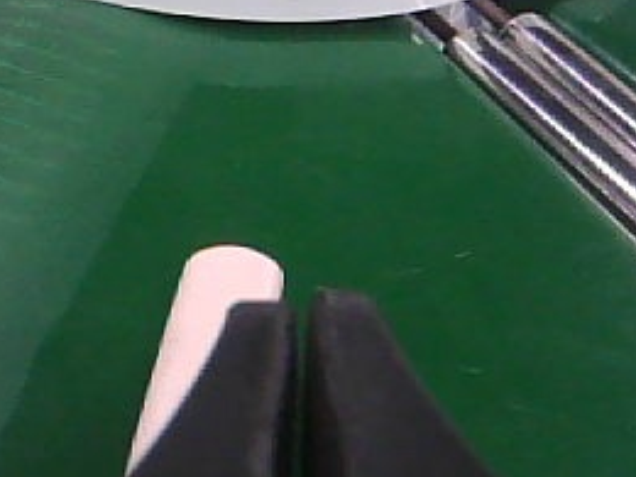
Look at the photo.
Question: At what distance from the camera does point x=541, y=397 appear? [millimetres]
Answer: Approximately 501 mm

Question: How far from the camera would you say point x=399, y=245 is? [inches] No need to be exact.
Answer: Approximately 22 in

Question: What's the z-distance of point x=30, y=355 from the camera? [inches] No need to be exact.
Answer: Approximately 19 in

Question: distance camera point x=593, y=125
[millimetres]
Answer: Approximately 654 mm

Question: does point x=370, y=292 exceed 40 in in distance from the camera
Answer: No

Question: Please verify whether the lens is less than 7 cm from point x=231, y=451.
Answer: No

